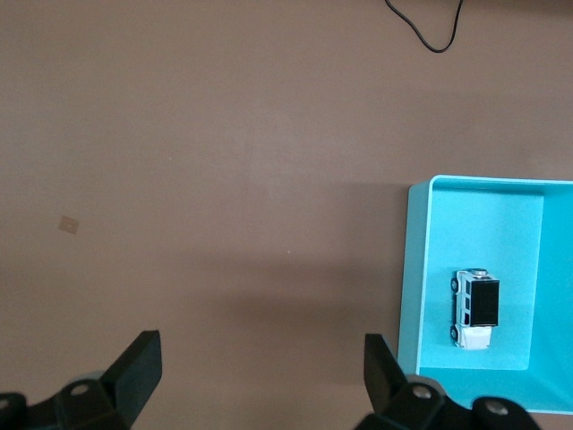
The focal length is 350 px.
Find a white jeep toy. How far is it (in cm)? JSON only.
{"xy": [474, 287], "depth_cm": 51.3}
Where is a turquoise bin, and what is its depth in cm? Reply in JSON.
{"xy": [508, 227], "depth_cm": 56.1}
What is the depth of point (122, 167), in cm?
54.9
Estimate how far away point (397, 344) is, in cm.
57.1
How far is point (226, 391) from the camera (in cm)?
57.1
